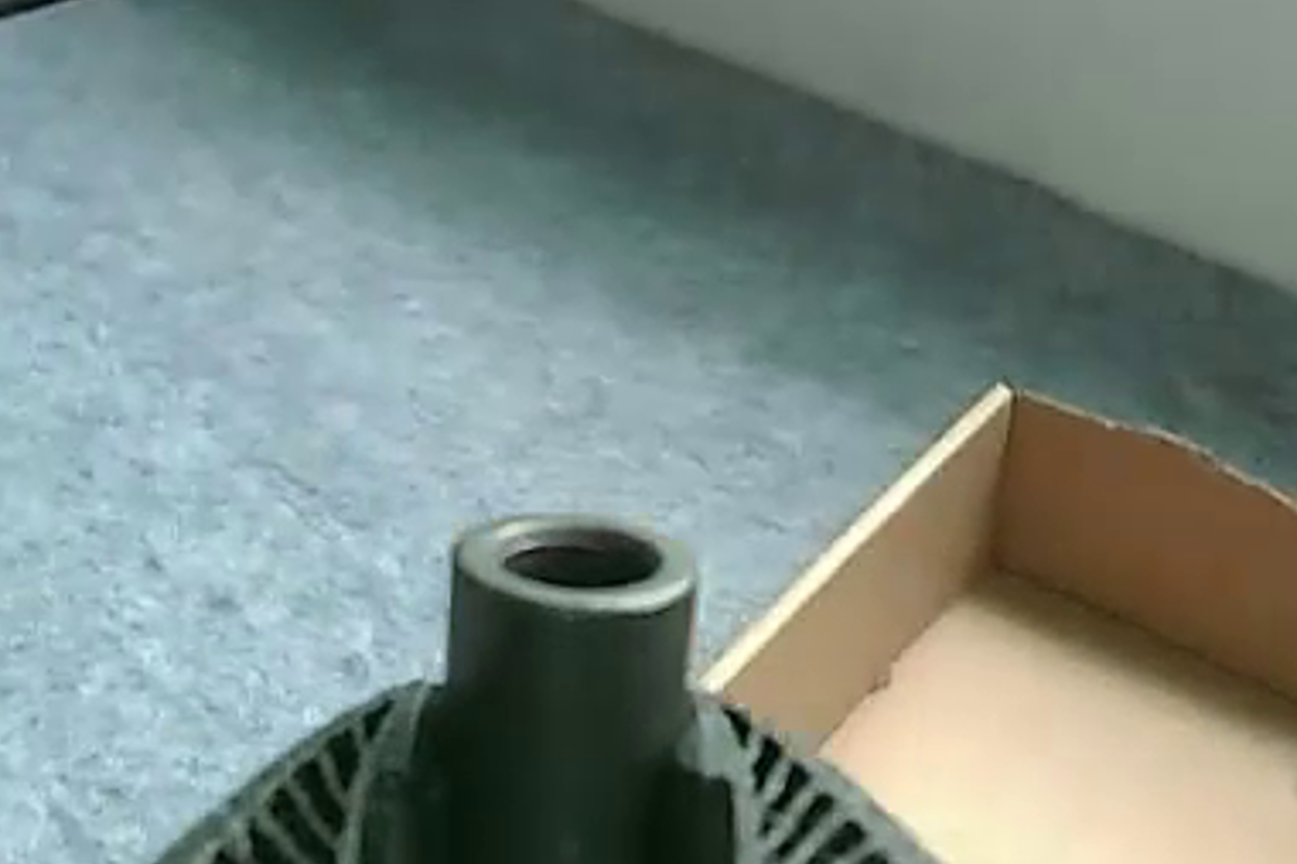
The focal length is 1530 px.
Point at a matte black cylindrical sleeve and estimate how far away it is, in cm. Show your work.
Position in the image: (558, 718)
Opposite edges: (434, 749), (653, 785)
Span in the image = sqrt((653 - 434)**2 + (785 - 749)**2) = 222 px
Physical span ~ 1.7 cm
Depth = focal length * physical span / span in the image = 1530 * 1.7 / 222 = 11.7 cm
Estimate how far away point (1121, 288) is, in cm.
49.9
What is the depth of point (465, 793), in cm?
11.6
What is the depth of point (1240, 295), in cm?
49.6
